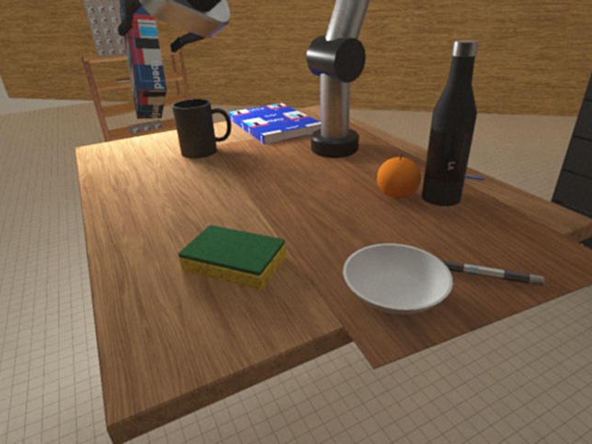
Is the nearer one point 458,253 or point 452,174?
point 458,253

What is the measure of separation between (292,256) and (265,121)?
537 mm

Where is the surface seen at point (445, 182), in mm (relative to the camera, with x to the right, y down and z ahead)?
(223, -59, 608)

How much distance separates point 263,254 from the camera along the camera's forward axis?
487 mm

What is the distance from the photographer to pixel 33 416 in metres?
1.166

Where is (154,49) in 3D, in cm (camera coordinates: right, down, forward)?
(-18.9, -23.0, 54.1)

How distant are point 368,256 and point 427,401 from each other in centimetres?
87.5

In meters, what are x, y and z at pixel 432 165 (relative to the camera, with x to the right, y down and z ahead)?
(0.204, -0.085, 0.609)

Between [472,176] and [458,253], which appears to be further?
[472,176]

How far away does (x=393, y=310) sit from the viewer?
399 mm

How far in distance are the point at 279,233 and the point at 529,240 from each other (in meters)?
0.335

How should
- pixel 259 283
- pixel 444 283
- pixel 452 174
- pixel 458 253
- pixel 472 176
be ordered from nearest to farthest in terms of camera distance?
pixel 444 283 → pixel 259 283 → pixel 458 253 → pixel 452 174 → pixel 472 176

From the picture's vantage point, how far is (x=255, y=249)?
49.8 centimetres

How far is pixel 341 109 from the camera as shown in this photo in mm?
784

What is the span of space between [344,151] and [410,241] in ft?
1.029

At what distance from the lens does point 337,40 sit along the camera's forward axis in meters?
0.723

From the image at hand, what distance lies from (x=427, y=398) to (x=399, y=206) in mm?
790

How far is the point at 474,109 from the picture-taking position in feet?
1.843

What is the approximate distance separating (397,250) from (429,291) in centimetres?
6.5

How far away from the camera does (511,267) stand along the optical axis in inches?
19.32

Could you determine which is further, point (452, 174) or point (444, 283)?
point (452, 174)

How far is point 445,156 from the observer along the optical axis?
0.589m

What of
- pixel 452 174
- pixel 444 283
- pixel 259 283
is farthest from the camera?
pixel 452 174
